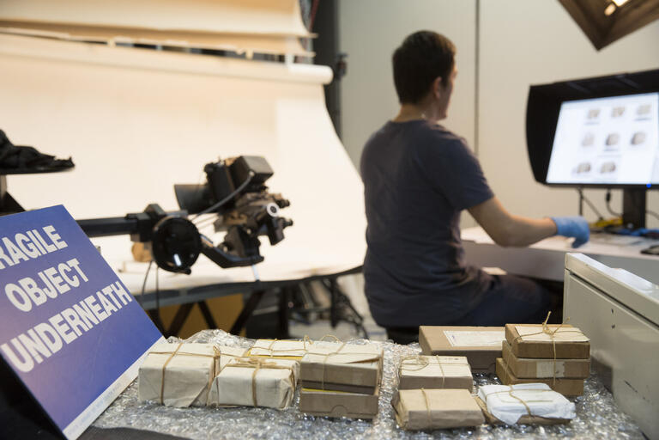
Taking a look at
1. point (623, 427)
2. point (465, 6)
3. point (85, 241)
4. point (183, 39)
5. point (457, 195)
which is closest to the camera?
point (623, 427)

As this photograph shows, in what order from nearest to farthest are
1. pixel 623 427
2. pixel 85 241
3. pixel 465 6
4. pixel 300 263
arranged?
pixel 623 427 → pixel 85 241 → pixel 300 263 → pixel 465 6

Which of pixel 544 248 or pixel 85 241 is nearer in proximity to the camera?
pixel 85 241

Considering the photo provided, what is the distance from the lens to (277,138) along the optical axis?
2.58 m

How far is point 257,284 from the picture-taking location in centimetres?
164

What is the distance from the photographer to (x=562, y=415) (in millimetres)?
690

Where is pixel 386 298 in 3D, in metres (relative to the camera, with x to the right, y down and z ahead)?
(0.18, 0.24, 1.54)

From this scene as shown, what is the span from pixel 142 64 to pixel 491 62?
183cm

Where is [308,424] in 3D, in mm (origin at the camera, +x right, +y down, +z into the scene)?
(-30, 291, 707)

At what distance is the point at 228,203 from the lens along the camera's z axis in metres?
1.60

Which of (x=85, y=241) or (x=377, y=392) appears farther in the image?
(x=85, y=241)

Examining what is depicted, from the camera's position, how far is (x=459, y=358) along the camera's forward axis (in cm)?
81

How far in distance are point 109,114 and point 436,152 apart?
1558 millimetres

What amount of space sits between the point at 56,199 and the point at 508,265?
1748 millimetres

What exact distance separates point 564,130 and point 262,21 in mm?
1473

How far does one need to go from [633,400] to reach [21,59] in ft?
7.76

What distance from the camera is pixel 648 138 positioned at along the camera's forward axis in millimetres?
1617

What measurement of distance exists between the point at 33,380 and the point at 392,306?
1.06m

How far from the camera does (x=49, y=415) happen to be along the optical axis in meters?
0.65

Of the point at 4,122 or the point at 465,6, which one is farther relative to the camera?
the point at 465,6

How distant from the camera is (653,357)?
66 centimetres

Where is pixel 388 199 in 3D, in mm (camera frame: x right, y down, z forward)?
(181, -62, 1533)

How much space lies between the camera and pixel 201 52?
2.62 m
